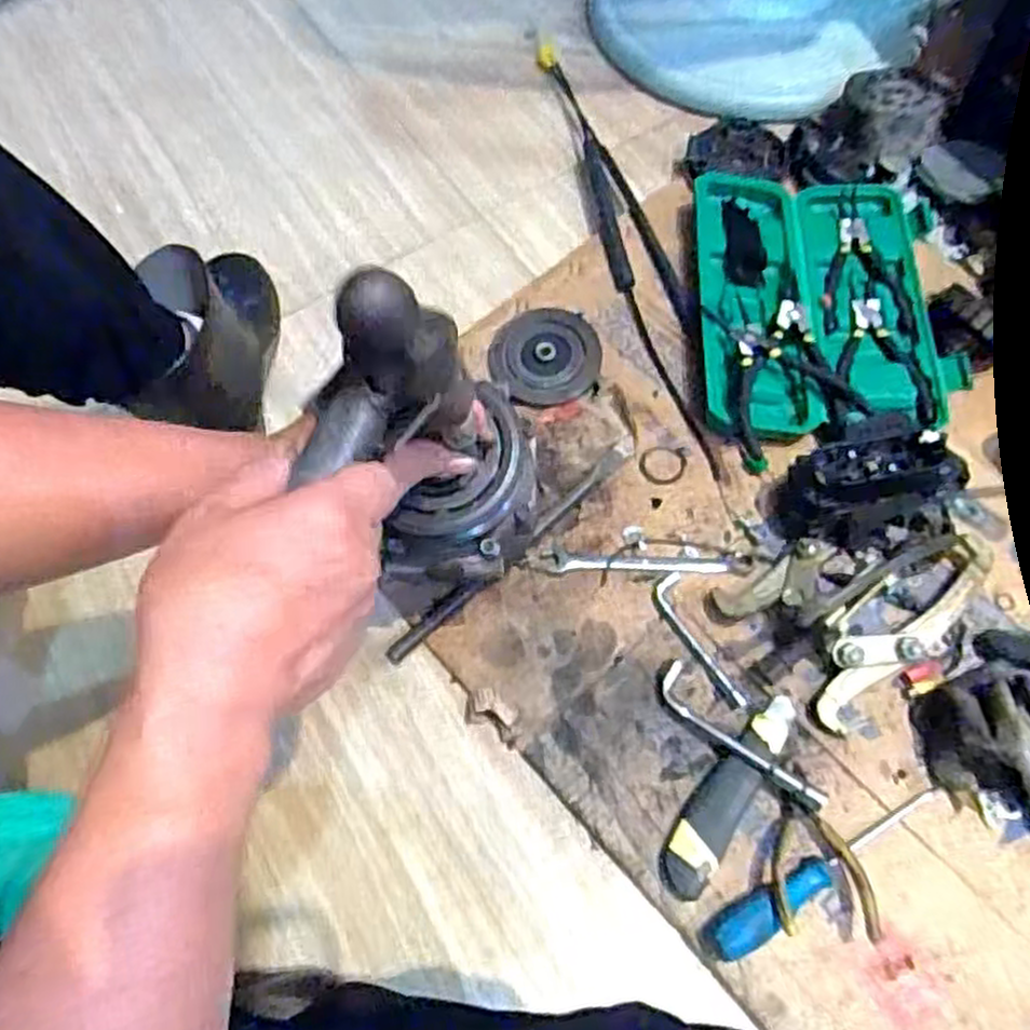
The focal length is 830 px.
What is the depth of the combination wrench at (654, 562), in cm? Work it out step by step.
Edges: (547, 562), (739, 562)
Physical size across the view ≈ 16.3 cm
Apparent size = 739 − 547 = 192 px
Distance = focal length × physical size ÷ apparent size = 830 × 16.3 ÷ 192 = 70.5 cm
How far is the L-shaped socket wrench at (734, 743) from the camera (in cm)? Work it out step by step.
Edges: (664, 668), (819, 812)
Physical size across the view ≈ 15.7 cm
Apparent size = √((819 − 664)² + (812 − 668)²) = 212 px
Distance = focal length × physical size ÷ apparent size = 830 × 15.7 ÷ 212 = 61.5 cm
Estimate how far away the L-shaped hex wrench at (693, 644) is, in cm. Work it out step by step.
Edges: (662, 578), (734, 710)
Physical size across the view ≈ 12.0 cm
Apparent size = √((734 − 662)² + (710 − 578)²) = 150 px
Distance = focal length × physical size ÷ apparent size = 830 × 12.0 ÷ 150 = 66.4 cm
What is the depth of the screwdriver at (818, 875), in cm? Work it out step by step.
Edges: (708, 951), (936, 790)
Physical size across the view ≈ 19.4 cm
Apparent size = √((936 − 708)² + (951 − 790)²) = 279 px
Distance = focal length × physical size ÷ apparent size = 830 × 19.4 ÷ 279 = 57.7 cm
